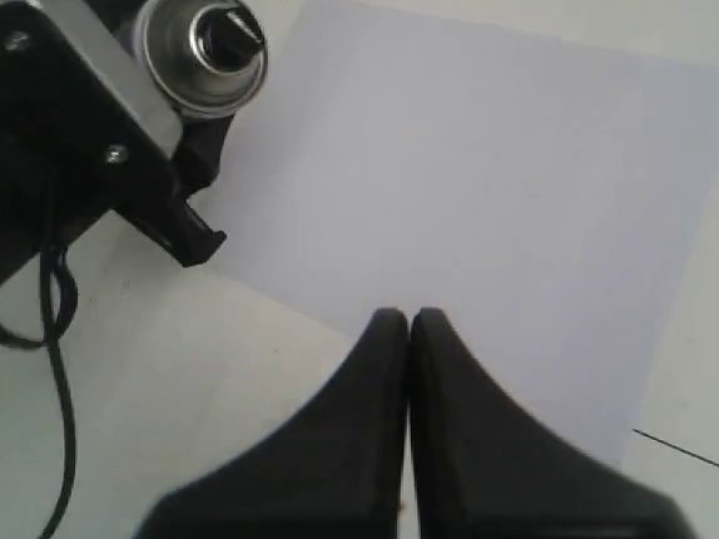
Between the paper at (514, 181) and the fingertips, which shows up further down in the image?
The fingertips.

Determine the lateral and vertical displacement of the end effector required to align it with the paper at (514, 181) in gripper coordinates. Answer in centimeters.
Right 6.9 centimetres, then down 3.5 centimetres.

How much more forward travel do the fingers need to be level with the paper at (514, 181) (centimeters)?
Around 24.5 centimetres.

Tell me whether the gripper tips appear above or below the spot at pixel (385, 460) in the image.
Above.

